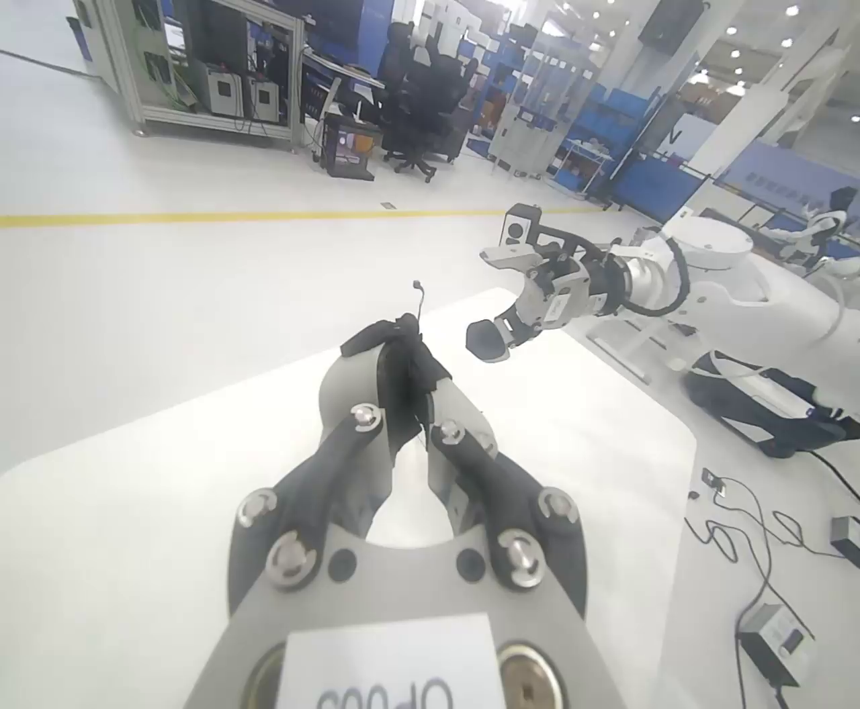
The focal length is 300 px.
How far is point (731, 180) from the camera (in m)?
4.387
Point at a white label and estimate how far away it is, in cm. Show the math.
Location: (431, 663)
Edges: (285, 661), (496, 661)
Apparent size = 496 - 285 = 211 px
True size ≈ 3.3 cm
Distance from the camera = focal length * true size / apparent size = 300 * 3.3 / 211 = 4.7 cm
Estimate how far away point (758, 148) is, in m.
4.167
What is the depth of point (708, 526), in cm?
139.3
